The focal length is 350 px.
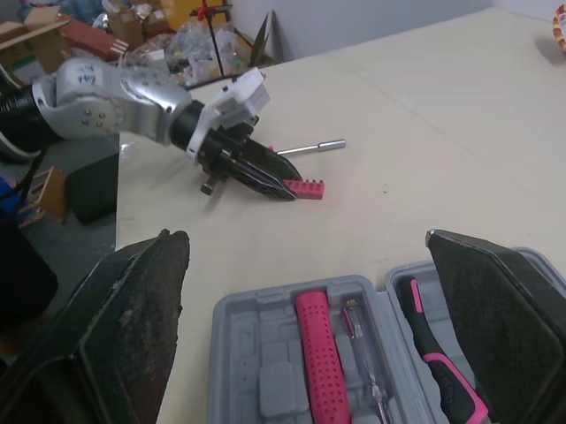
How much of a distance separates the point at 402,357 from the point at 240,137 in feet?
0.79

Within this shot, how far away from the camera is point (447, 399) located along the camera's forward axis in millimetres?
186

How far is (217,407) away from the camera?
0.703 feet

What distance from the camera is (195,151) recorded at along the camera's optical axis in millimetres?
334

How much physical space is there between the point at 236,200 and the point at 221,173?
4.2 cm

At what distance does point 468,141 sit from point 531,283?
1.284 ft

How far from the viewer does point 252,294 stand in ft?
0.88

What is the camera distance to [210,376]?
22.9 centimetres

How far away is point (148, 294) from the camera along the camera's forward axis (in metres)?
0.07

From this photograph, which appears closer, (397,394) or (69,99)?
(397,394)

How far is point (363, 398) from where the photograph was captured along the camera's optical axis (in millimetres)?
208

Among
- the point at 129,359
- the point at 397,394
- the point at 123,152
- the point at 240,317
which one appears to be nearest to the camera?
the point at 129,359

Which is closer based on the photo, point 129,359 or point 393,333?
point 129,359

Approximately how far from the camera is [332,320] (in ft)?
0.82

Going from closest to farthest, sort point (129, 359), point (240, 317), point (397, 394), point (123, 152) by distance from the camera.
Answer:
point (129, 359)
point (397, 394)
point (240, 317)
point (123, 152)

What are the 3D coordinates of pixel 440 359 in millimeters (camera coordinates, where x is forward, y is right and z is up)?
(199, 93, -85)

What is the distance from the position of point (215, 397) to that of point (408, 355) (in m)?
0.13

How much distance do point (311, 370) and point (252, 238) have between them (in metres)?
0.15

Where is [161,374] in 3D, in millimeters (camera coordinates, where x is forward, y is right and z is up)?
(73, -26, -34)

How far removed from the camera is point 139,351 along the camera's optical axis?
0.06 meters

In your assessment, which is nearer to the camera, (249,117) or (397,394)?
(397,394)

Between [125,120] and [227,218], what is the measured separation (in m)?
0.14

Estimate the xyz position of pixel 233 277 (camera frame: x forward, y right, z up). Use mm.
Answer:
(302, -43, -56)
